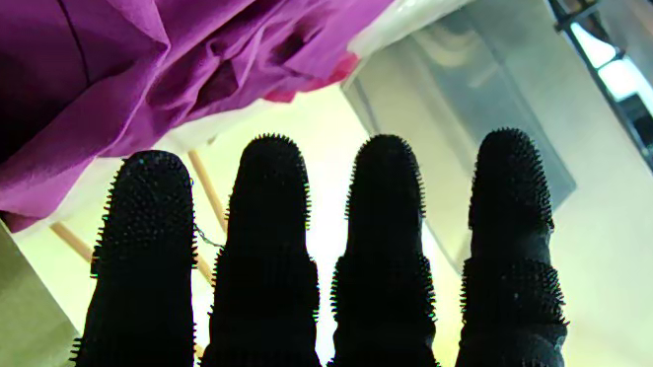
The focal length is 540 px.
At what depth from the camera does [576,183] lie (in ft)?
3.186

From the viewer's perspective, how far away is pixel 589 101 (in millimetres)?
1031

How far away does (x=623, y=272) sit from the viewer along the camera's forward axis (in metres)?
0.964

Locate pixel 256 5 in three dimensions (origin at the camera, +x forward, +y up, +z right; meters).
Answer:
(0.304, 0.101, -0.039)

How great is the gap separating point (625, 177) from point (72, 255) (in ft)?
3.167

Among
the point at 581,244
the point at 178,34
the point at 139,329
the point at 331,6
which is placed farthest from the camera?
the point at 581,244

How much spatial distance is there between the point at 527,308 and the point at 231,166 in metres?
0.606

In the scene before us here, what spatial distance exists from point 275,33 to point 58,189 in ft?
0.664

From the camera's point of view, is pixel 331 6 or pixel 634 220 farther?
pixel 634 220

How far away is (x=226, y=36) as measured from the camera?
0.317 meters

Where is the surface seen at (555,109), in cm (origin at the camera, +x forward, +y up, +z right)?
(98.5, 14.1, 43.8)

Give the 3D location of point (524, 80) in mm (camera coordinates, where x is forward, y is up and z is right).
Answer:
(967, 192, 371)

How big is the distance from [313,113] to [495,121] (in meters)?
0.349

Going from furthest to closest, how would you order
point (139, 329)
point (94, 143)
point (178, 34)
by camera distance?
point (178, 34), point (94, 143), point (139, 329)

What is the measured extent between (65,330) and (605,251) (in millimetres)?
1001

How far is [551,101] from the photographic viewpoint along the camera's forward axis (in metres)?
0.988

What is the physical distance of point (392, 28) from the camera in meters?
0.703

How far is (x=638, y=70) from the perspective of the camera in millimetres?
1384

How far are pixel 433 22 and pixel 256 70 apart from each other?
0.528 metres

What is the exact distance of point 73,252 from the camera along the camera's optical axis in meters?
0.587

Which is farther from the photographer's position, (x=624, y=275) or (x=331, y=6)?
(x=624, y=275)

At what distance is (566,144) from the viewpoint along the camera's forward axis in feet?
3.213
